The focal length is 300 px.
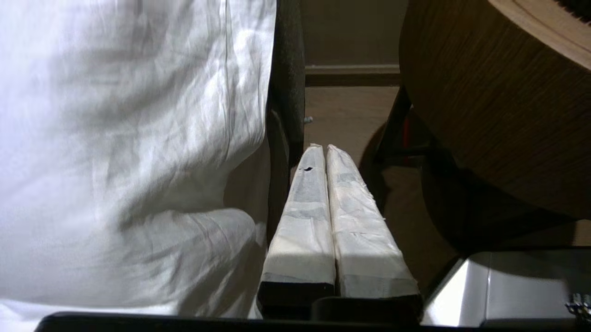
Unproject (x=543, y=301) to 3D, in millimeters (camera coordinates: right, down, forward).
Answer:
(353, 191, 427)

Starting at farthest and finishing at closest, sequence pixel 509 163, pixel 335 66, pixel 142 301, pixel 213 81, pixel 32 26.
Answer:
pixel 335 66 > pixel 509 163 > pixel 213 81 > pixel 142 301 > pixel 32 26

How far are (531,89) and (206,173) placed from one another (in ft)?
0.742

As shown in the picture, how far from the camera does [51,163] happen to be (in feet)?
0.428

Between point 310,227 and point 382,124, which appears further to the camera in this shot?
point 382,124

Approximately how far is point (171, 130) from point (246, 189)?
0.176 meters

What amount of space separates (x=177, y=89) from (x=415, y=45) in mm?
256

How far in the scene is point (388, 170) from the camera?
779 millimetres

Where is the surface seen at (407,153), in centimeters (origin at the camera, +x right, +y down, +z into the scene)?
(27.9, -3.8, 76.1)

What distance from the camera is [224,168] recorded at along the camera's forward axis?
0.703ft

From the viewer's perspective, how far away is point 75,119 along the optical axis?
13.6 centimetres

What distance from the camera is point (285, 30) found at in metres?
0.404

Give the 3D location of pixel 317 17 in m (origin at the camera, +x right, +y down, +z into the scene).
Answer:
(0.048, -0.340, 0.675)

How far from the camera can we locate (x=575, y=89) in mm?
183

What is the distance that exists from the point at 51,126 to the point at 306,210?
121 mm

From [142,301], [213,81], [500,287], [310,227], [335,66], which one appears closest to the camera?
[310,227]

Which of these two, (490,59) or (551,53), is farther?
(490,59)

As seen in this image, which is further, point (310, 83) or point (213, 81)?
point (310, 83)

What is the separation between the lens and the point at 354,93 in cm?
88.7

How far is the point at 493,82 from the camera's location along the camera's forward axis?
0.745 ft

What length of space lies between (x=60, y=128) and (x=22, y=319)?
0.111 m

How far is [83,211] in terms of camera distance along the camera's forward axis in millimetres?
135
